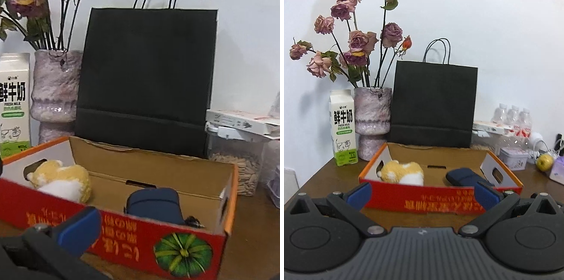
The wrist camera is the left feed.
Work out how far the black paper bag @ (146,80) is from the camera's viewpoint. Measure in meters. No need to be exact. 0.48 meters
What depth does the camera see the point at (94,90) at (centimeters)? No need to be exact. 52 centimeters
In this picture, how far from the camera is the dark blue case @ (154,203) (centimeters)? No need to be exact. 34 centimeters
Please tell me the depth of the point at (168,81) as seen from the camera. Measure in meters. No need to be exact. 0.47 meters
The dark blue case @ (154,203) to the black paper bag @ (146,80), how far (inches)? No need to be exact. 9 inches
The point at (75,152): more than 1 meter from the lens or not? no
